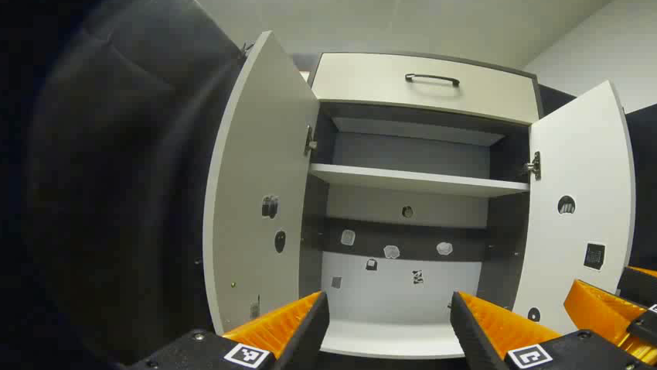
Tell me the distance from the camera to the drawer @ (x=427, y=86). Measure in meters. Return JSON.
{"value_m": 0.461}

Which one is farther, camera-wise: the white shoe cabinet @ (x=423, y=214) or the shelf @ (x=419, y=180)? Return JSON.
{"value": "white shoe cabinet"}

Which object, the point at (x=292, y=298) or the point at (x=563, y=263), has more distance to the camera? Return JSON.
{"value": "point at (x=292, y=298)"}

